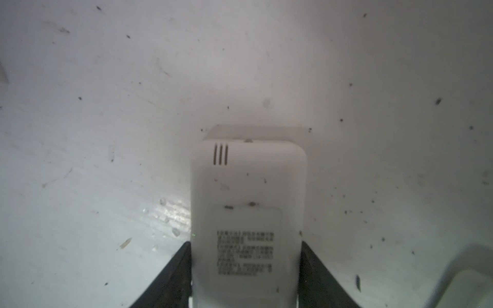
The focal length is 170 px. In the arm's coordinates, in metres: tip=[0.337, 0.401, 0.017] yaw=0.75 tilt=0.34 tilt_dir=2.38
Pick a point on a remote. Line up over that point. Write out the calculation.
Remote: at (248, 186)
Where the gripper would land: (243, 250)
Error right in the image ≈ 0.002 m
Error up in the image ≈ 0.039 m
Image right, in the arm's axes = (cos(yaw), sin(yaw)) = (cos(0.75), sin(0.75)) = (0.732, 0.682)
Image up, in the arm's axes = (-sin(yaw), cos(yaw)) = (-0.682, 0.732)
Move = error right × image right + error up × image up = 0.002 × (0.732, 0.682) + 0.039 × (-0.682, 0.732) = (-0.025, 0.030) m
Goal = tip + move = (0.337, 0.401) + (-0.025, 0.030) = (0.312, 0.431) m
Length of the move = √((-0.025)² + 0.030²) = 0.039 m
Already lined up (within 0.02 m)? 0.039 ≥ 0.02, so no
